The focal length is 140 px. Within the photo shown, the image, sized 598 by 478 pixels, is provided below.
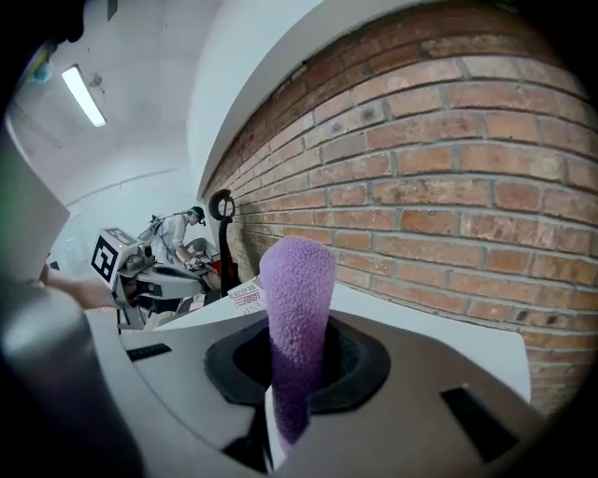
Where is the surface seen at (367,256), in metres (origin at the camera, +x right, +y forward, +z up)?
(0.178, 0.348, -0.048)

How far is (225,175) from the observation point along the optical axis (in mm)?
1010

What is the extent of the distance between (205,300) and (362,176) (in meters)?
1.232

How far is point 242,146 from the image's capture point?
26.50 inches

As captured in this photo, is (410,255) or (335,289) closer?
(410,255)

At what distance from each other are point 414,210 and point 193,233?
10.948 feet

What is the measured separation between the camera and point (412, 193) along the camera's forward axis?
230 millimetres

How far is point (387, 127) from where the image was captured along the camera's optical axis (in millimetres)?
217

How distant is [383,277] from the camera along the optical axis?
1.077 feet

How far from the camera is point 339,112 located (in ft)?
0.896

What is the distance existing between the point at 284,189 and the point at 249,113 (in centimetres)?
37.5

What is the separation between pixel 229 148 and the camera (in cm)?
82.1

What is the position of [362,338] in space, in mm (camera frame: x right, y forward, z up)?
(32, 60, -52)

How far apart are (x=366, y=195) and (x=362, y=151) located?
0.102 metres

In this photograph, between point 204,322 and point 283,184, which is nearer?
point 204,322

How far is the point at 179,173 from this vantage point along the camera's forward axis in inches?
84.77

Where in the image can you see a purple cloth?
(297,300)

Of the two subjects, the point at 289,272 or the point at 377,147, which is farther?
the point at 377,147
